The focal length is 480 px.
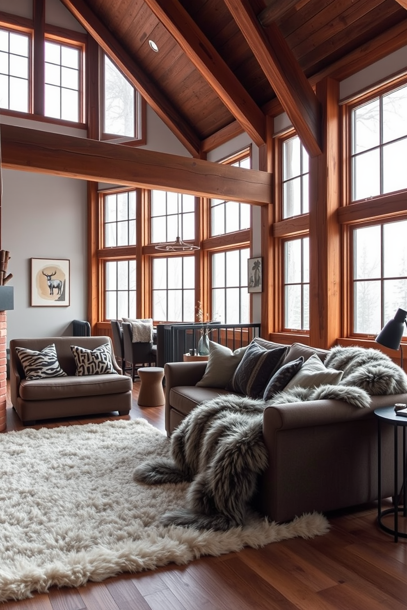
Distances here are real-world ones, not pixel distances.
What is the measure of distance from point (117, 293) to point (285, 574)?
7.10 m

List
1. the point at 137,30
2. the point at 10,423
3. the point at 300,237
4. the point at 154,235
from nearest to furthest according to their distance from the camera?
the point at 10,423, the point at 300,237, the point at 137,30, the point at 154,235

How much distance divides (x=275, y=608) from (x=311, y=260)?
13.0 feet

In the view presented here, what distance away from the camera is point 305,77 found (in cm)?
509

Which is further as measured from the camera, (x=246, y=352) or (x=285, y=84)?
(x=285, y=84)

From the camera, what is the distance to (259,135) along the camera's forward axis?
19.9ft

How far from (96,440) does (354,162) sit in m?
3.77

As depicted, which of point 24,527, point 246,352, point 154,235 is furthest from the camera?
point 154,235

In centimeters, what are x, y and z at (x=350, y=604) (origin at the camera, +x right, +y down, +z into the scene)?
(55, 112, 179)

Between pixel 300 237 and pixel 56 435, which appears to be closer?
pixel 56 435

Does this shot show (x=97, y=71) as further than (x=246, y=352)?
Yes

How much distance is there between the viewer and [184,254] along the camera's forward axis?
25.8ft

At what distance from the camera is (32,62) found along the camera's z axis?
8078mm

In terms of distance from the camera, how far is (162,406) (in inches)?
213

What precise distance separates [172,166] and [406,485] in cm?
404

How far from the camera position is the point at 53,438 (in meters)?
3.98

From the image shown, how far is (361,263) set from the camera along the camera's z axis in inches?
195

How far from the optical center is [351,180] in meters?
5.07

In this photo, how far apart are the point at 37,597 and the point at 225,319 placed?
5.50 meters

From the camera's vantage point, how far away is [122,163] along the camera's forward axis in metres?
5.09

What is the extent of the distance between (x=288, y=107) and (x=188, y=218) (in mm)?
2961

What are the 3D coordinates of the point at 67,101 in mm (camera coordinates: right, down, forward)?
(-2385, -3554, 8359)

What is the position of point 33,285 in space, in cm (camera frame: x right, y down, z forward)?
(-293, -34, 824)
